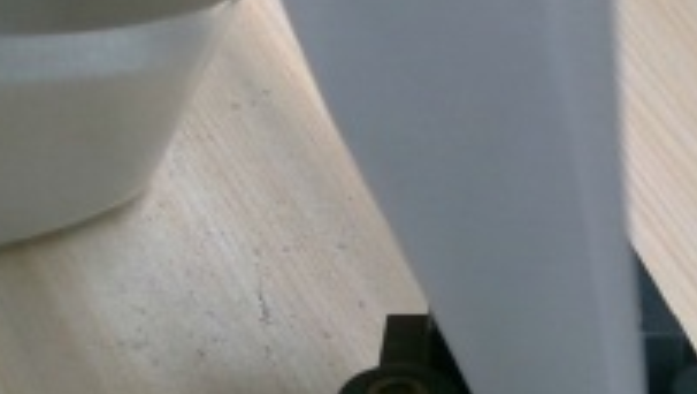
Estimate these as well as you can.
Question: So how far away from us is the point at [205, 98] in this picture (cm)?
Answer: Its depth is about 20.1cm.

Question: Depth estimate for the point at [167, 98], please. I need it in cm.
Answer: Roughly 14.2cm.

Question: Give the 3D distance separating the point at [167, 98] and the point at [246, 181]. I need it in cm.
Answer: About 5.3cm, straight-line.

Question: Please tell me the depth of the point at [22, 146] as seen from the camera. I need it in cm.
Answer: Roughly 13.0cm.

Question: How far is it from the point at [36, 233] over to the point at [270, 336] (cm)?
Answer: That's roughly 5.3cm.

Question: Depth estimate for the point at [194, 336], please. I need it in cm.
Answer: Approximately 16.6cm.

Question: Could you check if the point at [36, 233] is closer to the camera than 39cm? (Y/N)
Answer: Y.

